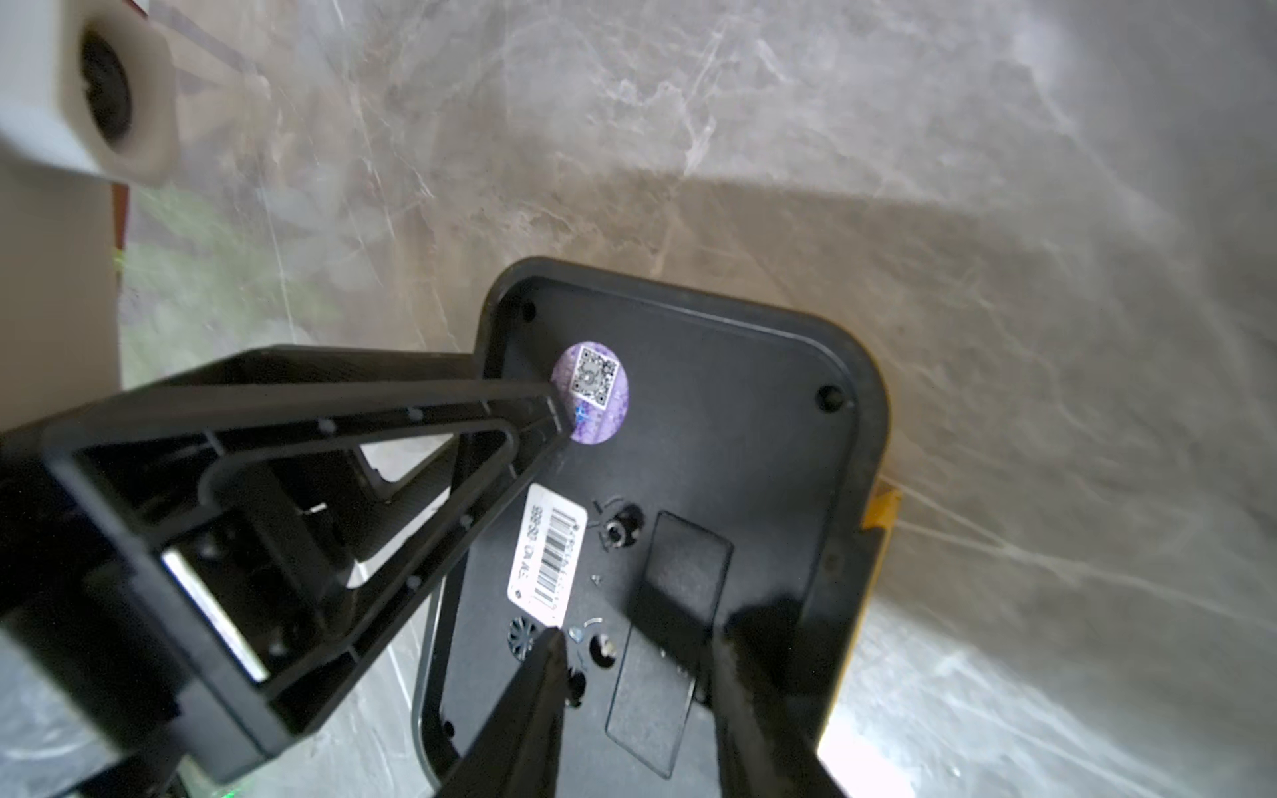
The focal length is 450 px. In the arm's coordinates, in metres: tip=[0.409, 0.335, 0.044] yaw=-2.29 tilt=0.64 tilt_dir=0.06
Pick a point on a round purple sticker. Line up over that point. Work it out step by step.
Round purple sticker: at (592, 384)
Where the gripper would land: (656, 634)
Gap right in the picture ≈ -0.017 m
Gap up in the picture ≈ 0.053 m
Picture right, in the arm's axes = (cos(yaw), sin(yaw)) = (cos(-2.29), sin(-2.29)) = (-0.659, -0.752)
Picture up, in the arm's axes = (-sin(yaw), cos(yaw)) = (0.752, -0.659)
Move = gap right × picture right + gap up × picture up = -0.017 × (-0.659, -0.752) + 0.053 × (0.752, -0.659) = (0.051, -0.022) m
Goal = tip + move = (0.409, 0.335) + (0.051, -0.022) = (0.460, 0.313) m
Distance to move = √(0.051² + (-0.022)²) = 0.056 m
Already lined up (within 0.02 m)? 0.056 ≥ 0.02, so no
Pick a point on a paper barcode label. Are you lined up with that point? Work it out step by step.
Paper barcode label: at (552, 533)
Where the gripper would land: (656, 634)
Gap right in the picture ≈ -0.029 m
Gap up in the picture ≈ 0.017 m
Picture right, in the arm's axes = (cos(yaw), sin(yaw)) = (cos(-2.29), sin(-2.29)) = (-0.659, -0.752)
Picture up, in the arm's axes = (-sin(yaw), cos(yaw)) = (0.752, -0.659)
Move = gap right × picture right + gap up × picture up = -0.029 × (-0.659, -0.752) + 0.017 × (0.752, -0.659) = (0.032, 0.011) m
Goal = tip + move = (0.409, 0.335) + (0.032, 0.011) = (0.441, 0.346) m
Distance to move = √(0.032² + 0.011²) = 0.034 m
Lined up (within 0.02 m)? 0.034 ≥ 0.02, so no
